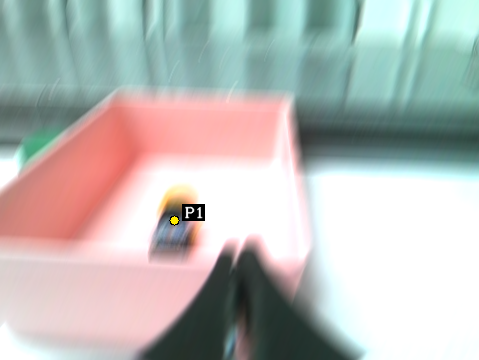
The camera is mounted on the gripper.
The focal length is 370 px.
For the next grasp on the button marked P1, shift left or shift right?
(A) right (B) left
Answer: (B) left
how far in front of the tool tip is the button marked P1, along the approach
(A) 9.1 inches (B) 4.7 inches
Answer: (A) 9.1 inches
